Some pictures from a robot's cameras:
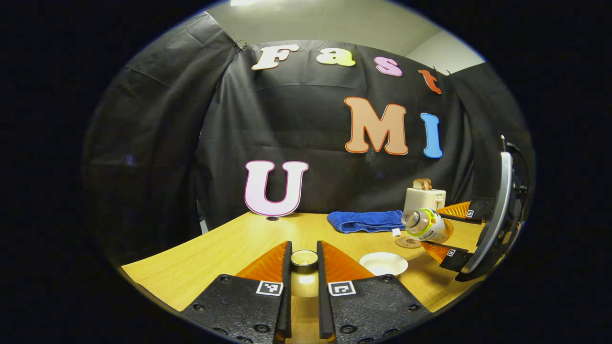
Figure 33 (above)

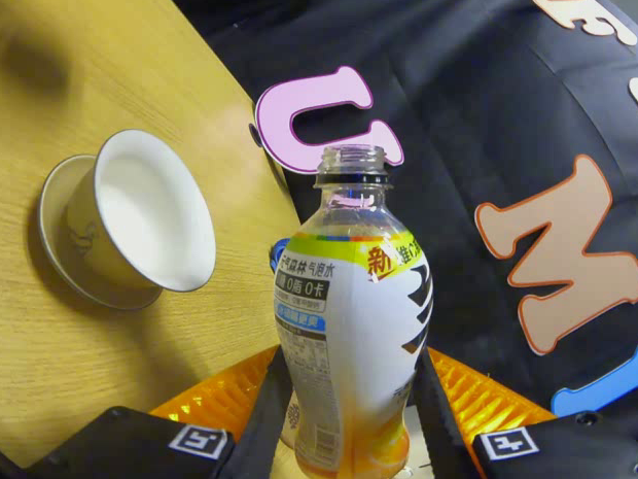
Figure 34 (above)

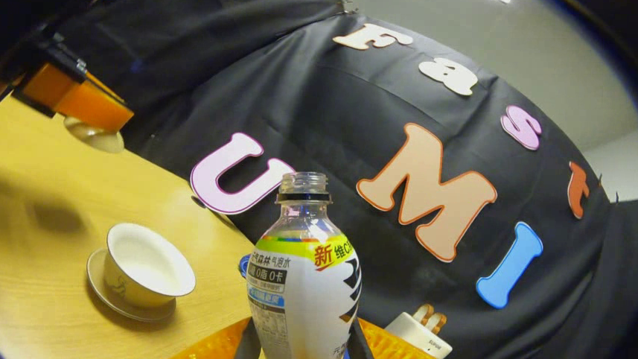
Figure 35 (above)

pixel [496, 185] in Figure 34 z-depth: 22.8 inches
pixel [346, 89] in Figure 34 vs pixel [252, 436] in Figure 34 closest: pixel [252, 436] in Figure 34
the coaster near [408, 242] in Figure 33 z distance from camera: 12.7 inches
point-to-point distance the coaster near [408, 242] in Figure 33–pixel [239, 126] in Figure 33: 35.3 inches
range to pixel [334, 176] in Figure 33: 27.9 inches
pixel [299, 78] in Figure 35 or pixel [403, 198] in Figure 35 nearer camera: pixel [403, 198] in Figure 35
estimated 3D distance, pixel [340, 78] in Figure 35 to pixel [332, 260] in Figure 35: 31.5 inches
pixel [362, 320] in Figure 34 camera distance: 3.8 inches
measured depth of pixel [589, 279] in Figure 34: 19.2 inches
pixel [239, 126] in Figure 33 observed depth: 27.9 inches
